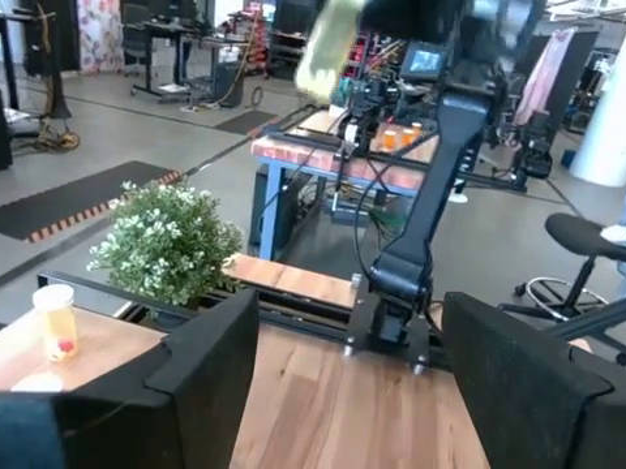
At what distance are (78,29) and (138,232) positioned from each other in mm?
5875

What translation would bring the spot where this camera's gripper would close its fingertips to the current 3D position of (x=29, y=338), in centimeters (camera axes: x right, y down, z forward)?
(-26.2, 7.1, 26.2)

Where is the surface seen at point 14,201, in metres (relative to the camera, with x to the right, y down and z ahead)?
(-1.861, -0.207, 2.648)

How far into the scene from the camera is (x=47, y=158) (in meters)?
3.351

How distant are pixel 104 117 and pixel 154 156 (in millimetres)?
1318

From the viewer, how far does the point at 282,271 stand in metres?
0.802

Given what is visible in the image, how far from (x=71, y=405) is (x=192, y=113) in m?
5.561

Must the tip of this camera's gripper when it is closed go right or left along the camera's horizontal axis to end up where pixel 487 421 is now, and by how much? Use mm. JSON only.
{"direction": "right", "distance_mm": 23}

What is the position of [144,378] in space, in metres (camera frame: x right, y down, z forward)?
(-0.025, 0.021, 0.062)

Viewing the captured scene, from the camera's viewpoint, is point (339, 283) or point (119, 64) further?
point (119, 64)

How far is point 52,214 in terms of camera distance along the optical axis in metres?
2.562

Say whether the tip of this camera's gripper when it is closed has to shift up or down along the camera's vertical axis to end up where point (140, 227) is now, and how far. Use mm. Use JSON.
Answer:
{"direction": "up", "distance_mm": 29}

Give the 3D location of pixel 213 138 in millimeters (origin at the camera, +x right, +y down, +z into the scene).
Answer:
(-1040, -999, 4429)

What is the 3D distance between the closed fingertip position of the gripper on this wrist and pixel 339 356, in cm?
53.6

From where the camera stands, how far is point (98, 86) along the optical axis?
5523 mm

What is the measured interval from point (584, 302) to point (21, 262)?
296.4 centimetres

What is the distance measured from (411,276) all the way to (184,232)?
308 mm

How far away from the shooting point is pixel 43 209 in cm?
261.3

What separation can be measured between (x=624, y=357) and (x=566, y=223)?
2.279 feet

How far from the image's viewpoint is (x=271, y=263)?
0.821m

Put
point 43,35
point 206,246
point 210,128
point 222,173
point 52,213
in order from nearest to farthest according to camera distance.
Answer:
point 206,246 → point 52,213 → point 222,173 → point 43,35 → point 210,128

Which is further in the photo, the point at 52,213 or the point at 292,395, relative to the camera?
the point at 52,213

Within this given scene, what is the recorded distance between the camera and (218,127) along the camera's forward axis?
488.5 cm

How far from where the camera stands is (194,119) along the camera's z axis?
5035mm

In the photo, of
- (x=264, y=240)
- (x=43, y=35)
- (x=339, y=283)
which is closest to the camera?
(x=339, y=283)

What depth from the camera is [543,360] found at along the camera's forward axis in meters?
0.068

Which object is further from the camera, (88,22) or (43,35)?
(88,22)
